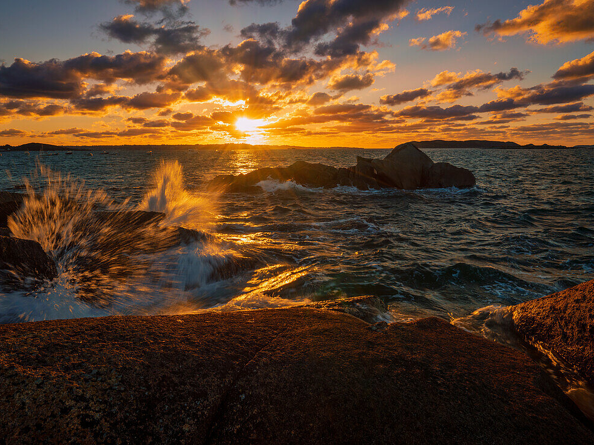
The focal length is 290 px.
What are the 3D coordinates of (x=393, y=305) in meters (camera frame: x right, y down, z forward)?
(1.83, 1.57, 5.52)

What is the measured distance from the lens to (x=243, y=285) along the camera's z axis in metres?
6.45

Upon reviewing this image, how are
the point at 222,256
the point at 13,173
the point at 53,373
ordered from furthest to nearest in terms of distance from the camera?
the point at 13,173, the point at 222,256, the point at 53,373

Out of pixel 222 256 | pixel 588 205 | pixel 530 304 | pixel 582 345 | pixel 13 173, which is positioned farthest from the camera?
pixel 13 173

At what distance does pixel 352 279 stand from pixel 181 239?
4418mm

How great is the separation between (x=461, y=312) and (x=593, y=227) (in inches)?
400

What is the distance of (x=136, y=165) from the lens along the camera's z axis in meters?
58.4

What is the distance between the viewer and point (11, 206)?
7.38 metres

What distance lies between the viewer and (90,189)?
2277cm

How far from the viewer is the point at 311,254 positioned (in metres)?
8.29

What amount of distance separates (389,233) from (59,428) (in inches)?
411

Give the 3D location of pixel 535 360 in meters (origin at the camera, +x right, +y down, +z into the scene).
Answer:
(2.70, 1.57, 3.30)

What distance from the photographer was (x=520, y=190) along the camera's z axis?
2153cm

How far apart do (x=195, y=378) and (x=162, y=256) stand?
17.6ft

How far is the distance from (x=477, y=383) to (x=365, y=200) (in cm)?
1670

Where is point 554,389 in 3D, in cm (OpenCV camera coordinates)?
(217, 141, 245)

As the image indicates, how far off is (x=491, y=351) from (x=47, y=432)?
3473 millimetres

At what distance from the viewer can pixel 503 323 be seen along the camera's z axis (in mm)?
4205

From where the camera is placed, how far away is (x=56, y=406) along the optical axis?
1.61m

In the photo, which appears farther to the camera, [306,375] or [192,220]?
[192,220]

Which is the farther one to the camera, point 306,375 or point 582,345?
point 582,345

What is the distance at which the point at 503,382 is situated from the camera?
2.34m

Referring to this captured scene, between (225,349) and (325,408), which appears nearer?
(325,408)
